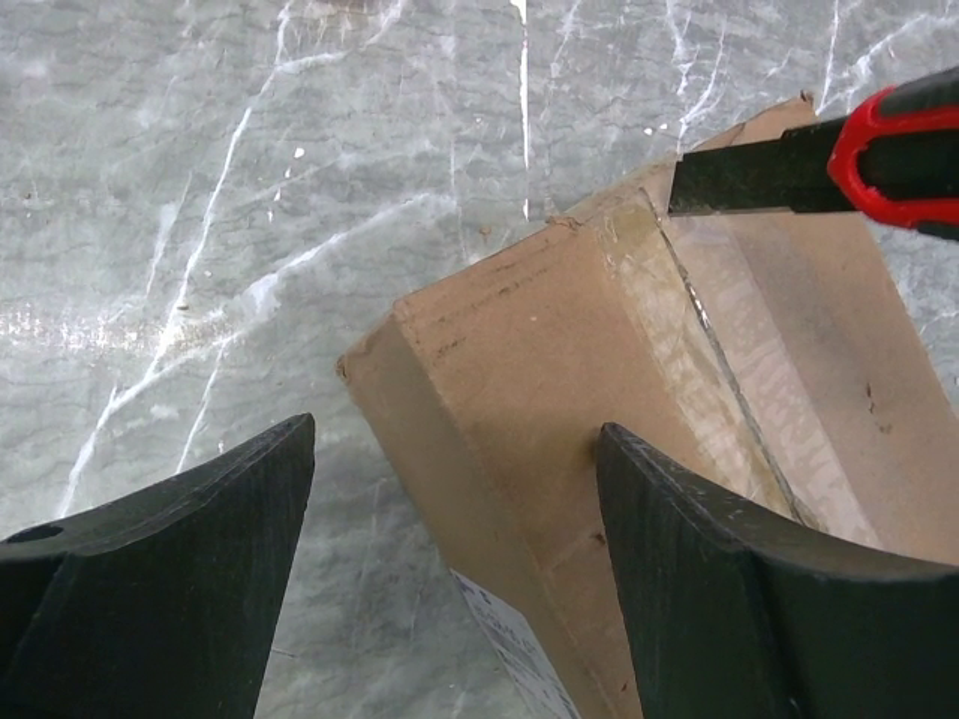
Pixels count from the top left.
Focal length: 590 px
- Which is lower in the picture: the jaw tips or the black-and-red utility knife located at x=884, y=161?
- the jaw tips
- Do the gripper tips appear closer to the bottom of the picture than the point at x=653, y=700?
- no
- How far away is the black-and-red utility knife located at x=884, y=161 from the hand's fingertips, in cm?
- 11.3 cm
